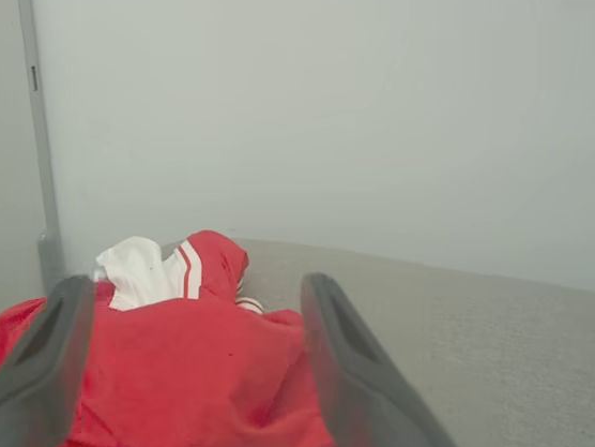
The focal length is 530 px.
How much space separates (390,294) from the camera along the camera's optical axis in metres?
0.451

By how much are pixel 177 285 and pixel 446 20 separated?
44.9cm

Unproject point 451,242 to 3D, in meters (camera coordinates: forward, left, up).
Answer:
(0.713, -0.194, -0.026)

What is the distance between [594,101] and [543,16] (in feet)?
0.356

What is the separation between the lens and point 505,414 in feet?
1.053

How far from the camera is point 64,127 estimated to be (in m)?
0.793

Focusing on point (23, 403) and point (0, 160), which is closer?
point (23, 403)

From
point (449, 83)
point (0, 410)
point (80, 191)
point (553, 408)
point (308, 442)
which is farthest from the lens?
point (80, 191)

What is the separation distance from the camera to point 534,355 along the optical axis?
0.378 meters

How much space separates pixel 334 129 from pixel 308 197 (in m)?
0.099

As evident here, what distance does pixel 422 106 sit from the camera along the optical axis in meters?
0.666

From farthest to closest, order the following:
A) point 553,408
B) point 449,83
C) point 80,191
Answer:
1. point 80,191
2. point 449,83
3. point 553,408

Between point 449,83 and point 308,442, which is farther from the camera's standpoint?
point 449,83

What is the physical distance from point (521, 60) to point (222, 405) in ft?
1.764

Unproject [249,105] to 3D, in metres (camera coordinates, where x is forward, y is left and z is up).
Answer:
(0.713, 0.066, 0.159)

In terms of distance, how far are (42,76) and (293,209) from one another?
44.1 centimetres

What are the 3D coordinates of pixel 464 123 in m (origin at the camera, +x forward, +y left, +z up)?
(0.661, -0.194, 0.117)

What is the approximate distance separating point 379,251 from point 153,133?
1.199ft

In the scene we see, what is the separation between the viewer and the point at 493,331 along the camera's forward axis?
404 mm

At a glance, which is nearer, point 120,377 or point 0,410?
point 0,410

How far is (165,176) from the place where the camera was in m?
0.778

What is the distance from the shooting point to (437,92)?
65.7cm

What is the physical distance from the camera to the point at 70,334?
81 mm
